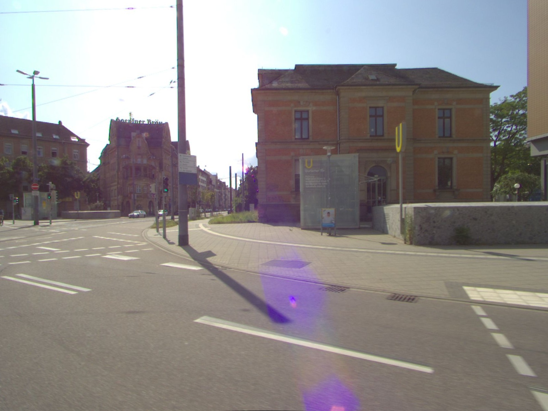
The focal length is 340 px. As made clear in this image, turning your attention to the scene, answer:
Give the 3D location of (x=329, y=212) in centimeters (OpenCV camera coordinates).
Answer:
(269, 32, 1644)

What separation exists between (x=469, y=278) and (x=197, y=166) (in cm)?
1110

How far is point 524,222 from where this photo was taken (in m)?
11.8

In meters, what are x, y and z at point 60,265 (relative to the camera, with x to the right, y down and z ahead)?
(-5.88, 1.60, 9.06)

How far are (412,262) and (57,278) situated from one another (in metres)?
8.87

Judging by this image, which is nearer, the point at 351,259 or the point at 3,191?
the point at 351,259

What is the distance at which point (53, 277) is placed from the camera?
7528 millimetres

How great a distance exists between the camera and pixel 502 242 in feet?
38.8

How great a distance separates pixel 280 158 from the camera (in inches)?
1135

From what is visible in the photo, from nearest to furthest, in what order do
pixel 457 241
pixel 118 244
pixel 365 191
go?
1. pixel 457 241
2. pixel 118 244
3. pixel 365 191

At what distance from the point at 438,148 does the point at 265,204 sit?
1548 centimetres

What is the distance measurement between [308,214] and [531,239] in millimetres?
10711

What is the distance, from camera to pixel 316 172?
20050 mm

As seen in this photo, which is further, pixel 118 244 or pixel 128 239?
pixel 128 239

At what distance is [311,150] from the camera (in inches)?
1140

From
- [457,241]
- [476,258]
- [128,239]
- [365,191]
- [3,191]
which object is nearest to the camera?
[476,258]

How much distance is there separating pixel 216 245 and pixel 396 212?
7774 mm

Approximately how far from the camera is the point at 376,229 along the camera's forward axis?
62.1 ft

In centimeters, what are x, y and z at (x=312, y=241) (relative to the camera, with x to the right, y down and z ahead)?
(157, 145, 1397)

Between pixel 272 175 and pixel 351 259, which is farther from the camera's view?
pixel 272 175

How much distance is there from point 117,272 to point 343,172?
14503 mm

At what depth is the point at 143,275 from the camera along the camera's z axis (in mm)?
7965

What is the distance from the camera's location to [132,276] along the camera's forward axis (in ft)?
25.5
